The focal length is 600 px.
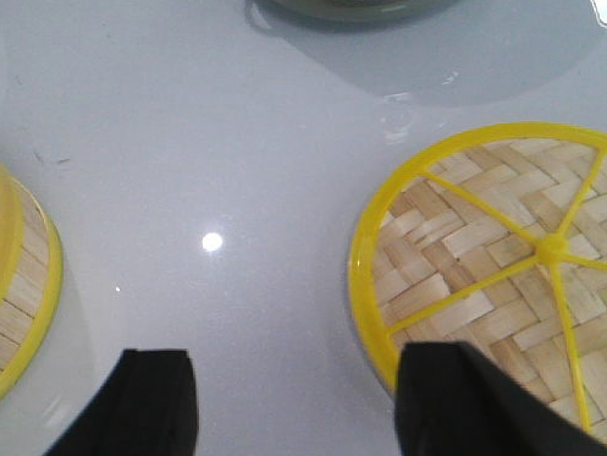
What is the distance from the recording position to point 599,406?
31.3 centimetres

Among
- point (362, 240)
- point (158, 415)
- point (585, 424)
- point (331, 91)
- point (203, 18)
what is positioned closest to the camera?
point (158, 415)

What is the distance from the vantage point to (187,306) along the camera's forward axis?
1.297 ft

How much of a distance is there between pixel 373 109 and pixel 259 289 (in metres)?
0.166

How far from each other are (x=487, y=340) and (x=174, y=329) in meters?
0.192

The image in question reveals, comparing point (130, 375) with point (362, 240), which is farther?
point (362, 240)

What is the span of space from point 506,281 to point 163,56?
1.117 ft

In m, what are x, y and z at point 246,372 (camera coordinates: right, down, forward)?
(-0.035, 0.088, 0.369)

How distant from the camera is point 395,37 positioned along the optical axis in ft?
1.617

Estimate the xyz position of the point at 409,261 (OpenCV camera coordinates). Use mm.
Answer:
(63, 20, 363)

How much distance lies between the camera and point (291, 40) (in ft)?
1.656

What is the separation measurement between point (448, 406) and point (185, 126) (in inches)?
16.14

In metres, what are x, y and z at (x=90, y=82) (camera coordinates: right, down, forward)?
(-0.181, -0.124, 0.509)

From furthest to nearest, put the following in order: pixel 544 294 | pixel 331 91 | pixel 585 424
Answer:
pixel 331 91, pixel 544 294, pixel 585 424

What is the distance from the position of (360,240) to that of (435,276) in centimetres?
5.4

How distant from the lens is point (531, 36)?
1.560 feet

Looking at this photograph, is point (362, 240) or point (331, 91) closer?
point (362, 240)

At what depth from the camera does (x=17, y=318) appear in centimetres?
36.9

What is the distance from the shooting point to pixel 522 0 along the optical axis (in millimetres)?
495

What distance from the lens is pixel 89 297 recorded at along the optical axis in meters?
0.407

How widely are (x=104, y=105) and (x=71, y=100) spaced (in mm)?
31

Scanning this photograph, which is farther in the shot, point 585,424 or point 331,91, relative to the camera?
point 331,91

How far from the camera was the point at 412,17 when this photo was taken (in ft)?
1.642
